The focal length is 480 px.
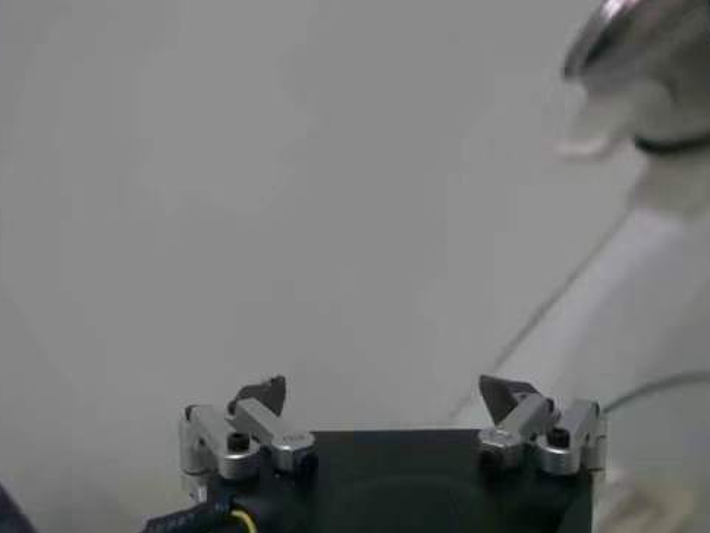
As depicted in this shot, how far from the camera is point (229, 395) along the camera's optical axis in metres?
0.667

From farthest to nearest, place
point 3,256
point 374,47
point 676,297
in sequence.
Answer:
point 3,256 > point 374,47 > point 676,297

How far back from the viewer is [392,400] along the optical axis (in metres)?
0.660

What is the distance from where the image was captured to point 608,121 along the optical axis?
254mm

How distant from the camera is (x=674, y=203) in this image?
0.270 meters

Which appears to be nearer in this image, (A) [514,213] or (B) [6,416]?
(A) [514,213]

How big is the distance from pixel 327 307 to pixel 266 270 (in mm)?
95

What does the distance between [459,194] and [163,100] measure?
395 mm

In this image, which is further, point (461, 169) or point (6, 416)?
point (6, 416)

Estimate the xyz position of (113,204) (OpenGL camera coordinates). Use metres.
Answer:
(-0.316, 0.081, -0.632)

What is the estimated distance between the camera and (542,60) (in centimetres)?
59.2

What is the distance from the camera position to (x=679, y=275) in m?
0.446

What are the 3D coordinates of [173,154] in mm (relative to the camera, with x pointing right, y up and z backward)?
(-233, 143, -621)

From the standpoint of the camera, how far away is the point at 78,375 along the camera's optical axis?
2.194 ft

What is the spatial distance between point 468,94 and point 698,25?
414mm

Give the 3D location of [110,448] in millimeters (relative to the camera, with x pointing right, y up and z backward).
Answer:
(-349, -260, -683)

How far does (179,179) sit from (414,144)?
12.03 inches

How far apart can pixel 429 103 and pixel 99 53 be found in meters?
0.419

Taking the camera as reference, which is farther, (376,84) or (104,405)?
(104,405)

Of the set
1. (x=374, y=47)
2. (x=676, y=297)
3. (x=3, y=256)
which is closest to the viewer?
(x=676, y=297)

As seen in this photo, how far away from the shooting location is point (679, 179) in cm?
27.1

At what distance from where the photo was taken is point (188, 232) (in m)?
0.636

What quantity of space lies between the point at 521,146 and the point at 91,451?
0.724 m
